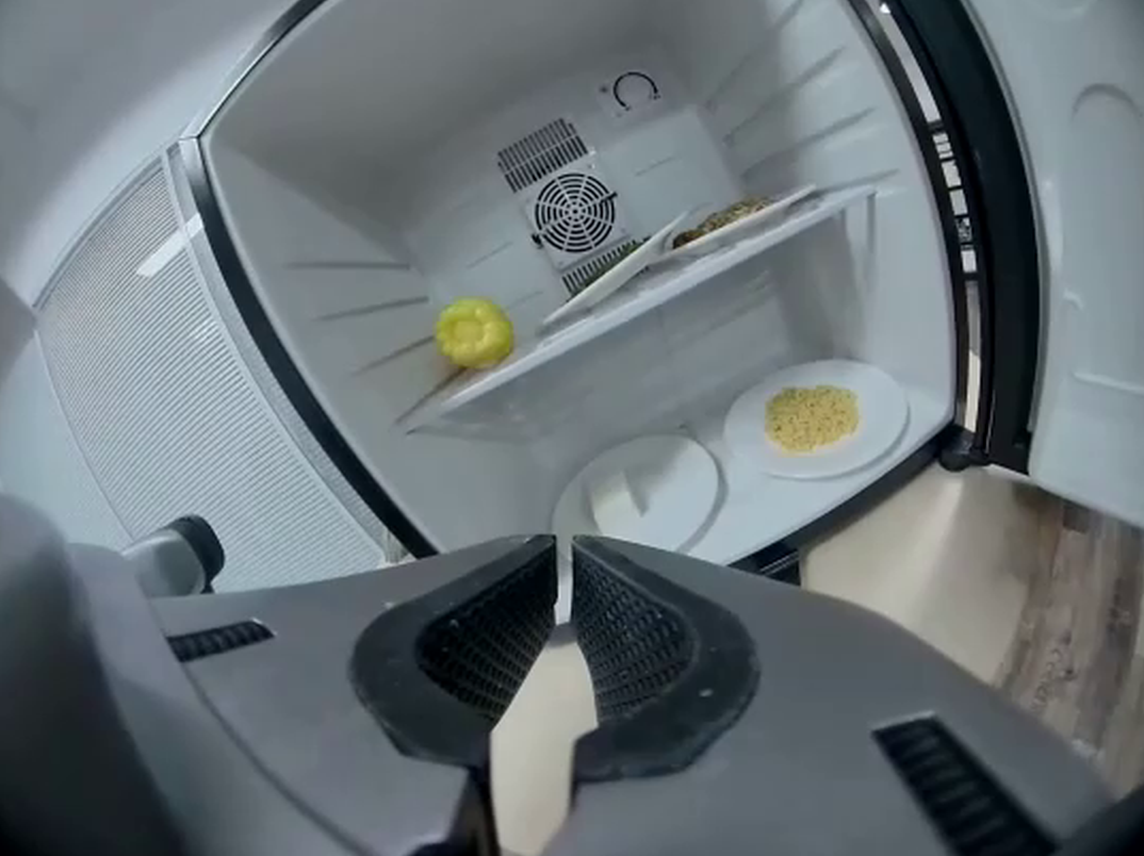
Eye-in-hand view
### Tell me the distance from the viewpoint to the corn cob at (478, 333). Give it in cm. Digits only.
19.5

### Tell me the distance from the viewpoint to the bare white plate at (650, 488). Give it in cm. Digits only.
27.3

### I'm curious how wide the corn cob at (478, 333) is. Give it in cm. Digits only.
4.9

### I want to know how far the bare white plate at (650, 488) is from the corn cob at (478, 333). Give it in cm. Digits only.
19.6

